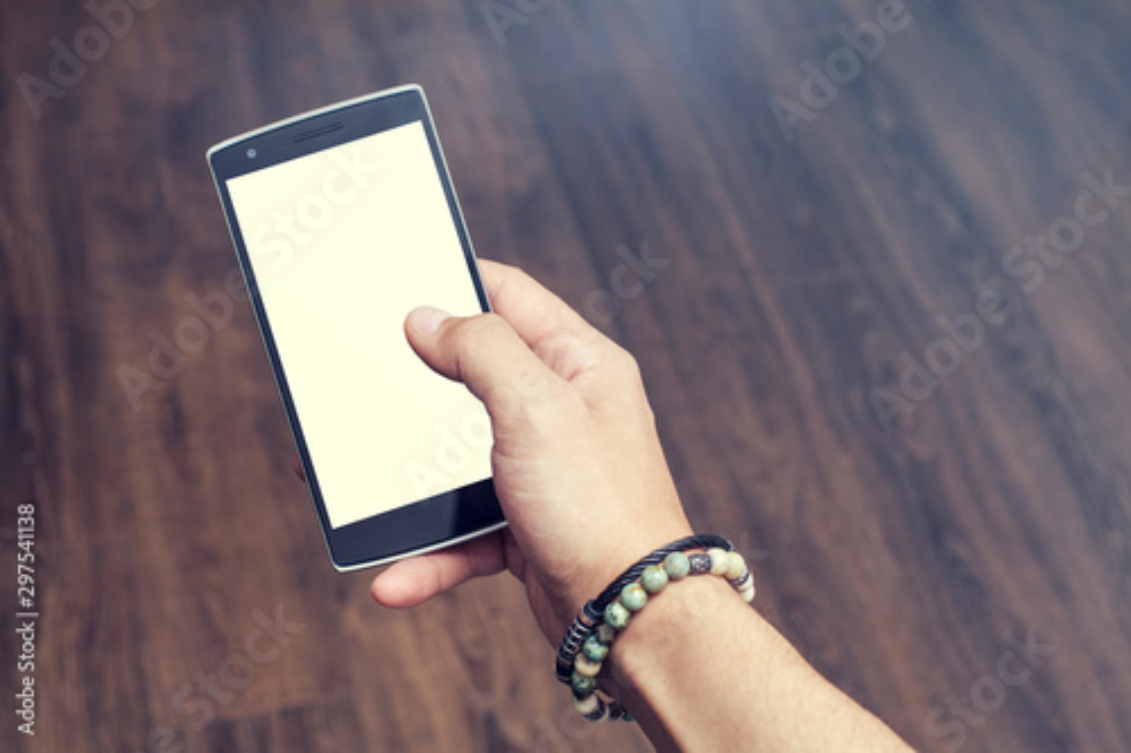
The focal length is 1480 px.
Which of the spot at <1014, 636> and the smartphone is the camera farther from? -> The spot at <1014, 636>.
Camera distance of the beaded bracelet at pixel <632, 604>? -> 42.7 cm.
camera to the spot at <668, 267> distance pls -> 66.7 cm.
